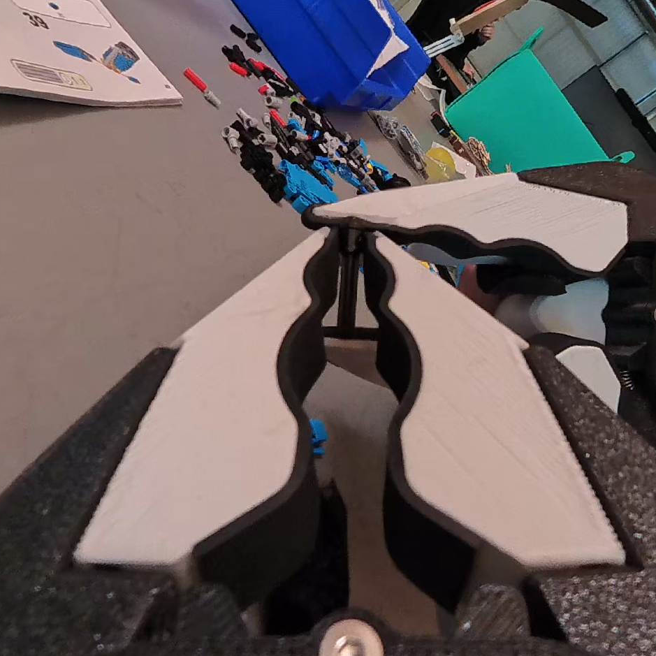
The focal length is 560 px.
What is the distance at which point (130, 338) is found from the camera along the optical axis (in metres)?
0.20

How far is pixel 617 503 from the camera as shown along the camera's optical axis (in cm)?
6.9

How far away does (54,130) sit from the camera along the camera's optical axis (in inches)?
9.02

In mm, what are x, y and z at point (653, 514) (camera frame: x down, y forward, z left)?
(22, 68, -40)

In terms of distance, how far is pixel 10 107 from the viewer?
0.22 metres

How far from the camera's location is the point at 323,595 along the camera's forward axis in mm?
201

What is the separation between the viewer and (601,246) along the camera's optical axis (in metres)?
0.17

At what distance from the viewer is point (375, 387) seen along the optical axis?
321mm

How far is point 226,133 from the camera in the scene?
13.66 inches

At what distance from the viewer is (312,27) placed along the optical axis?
496mm
